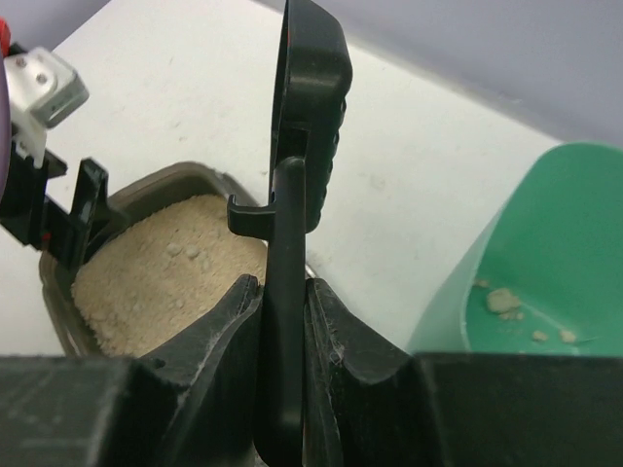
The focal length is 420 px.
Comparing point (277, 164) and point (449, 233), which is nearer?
point (277, 164)

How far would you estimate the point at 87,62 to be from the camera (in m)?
0.683

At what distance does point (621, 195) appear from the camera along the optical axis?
351 millimetres

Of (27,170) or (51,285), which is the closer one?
(27,170)

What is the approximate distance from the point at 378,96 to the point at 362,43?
0.116m

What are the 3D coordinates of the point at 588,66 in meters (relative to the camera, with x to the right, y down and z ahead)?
(0.347, -0.210, 0.543)

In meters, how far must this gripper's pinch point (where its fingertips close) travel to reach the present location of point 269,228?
0.021

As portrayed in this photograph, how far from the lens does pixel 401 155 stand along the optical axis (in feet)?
2.004

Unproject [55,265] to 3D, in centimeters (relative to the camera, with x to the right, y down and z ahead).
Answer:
(-28.0, 3.5, 44.6)

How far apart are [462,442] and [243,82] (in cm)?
69.5

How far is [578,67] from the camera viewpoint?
55.2cm

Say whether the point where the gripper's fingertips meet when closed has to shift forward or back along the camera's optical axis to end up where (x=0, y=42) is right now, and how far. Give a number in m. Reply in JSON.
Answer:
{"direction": "forward", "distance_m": 0.107}

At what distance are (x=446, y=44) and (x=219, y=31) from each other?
37.2 cm

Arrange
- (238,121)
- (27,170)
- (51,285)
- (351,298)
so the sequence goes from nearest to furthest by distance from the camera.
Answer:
(27,170) → (51,285) → (351,298) → (238,121)

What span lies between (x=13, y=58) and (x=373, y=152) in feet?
1.471

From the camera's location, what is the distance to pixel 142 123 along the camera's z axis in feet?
2.074

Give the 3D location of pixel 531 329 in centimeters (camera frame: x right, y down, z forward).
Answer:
(25.8, 11.3, 50.8)

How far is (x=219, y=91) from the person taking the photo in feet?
2.159

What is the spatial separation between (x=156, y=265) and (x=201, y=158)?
6.84 inches

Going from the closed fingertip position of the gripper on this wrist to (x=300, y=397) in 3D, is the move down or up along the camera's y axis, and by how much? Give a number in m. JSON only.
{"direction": "down", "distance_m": 0.021}

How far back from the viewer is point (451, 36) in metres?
0.627

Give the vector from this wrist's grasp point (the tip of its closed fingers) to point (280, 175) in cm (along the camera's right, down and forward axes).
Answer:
(-0.1, -4.0, 1.3)

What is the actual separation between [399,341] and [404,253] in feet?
0.368

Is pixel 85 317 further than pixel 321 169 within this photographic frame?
Yes

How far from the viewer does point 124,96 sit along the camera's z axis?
0.653 meters

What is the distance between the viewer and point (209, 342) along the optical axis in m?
0.084

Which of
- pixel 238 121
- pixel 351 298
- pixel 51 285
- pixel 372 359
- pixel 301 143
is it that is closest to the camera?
pixel 372 359
